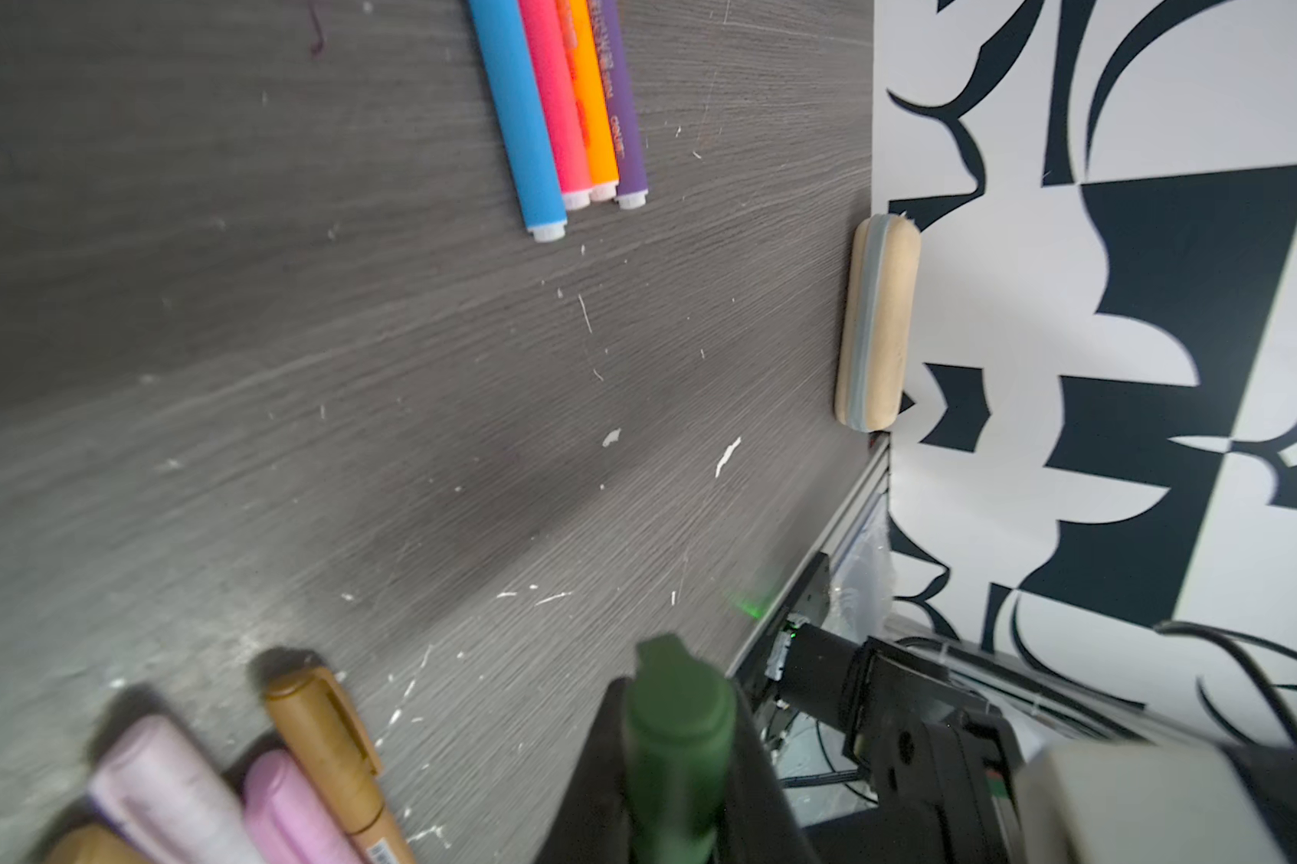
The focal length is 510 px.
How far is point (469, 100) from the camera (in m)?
0.172
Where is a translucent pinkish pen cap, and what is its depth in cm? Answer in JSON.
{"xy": [295, 832], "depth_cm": 14.7}
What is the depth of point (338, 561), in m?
0.158
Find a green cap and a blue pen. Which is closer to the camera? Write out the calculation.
Green cap: at (699, 737), depth ≈ 5.9 cm
Blue pen: at (525, 156), depth ≈ 17.9 cm
Comparison: 5.9 < 17.9
Closer to the camera: green cap
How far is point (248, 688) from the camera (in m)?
0.144
